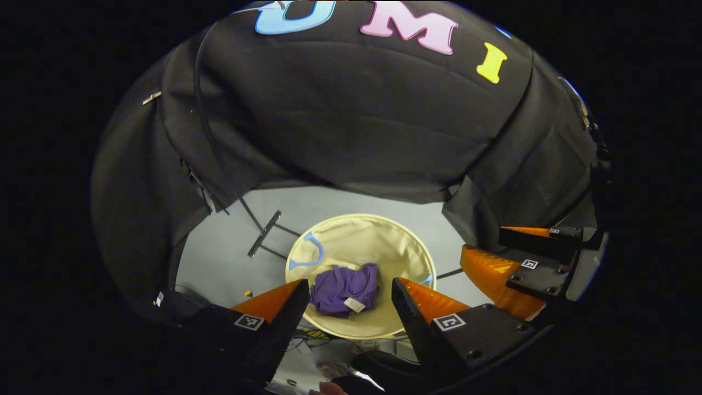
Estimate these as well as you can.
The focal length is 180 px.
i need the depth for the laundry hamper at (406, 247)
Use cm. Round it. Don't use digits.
forty-eight centimetres
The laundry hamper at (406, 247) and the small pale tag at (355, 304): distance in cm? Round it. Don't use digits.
twenty-seven centimetres
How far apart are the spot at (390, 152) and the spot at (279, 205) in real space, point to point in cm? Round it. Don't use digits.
sixty-four centimetres
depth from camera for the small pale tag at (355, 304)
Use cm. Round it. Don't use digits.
forty-eight centimetres
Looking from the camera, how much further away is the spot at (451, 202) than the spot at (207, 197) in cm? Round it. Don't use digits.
twenty-eight centimetres
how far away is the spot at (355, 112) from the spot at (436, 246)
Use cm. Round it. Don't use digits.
eighty-nine centimetres
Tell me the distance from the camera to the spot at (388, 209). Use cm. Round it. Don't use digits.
one hundred centimetres
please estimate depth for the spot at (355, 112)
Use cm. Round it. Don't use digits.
fifty-six centimetres
